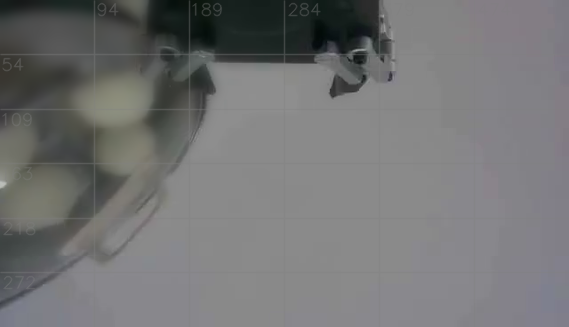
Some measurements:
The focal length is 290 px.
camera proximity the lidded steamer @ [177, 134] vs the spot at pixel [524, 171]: lidded steamer @ [177, 134]
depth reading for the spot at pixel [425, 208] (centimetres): 64
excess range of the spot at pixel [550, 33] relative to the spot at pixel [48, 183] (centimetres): 38
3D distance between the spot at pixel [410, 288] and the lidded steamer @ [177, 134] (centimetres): 56
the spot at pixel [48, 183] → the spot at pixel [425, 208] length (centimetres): 66
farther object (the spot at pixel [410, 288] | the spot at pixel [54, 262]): spot at pixel [410, 288]
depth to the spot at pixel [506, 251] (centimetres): 61
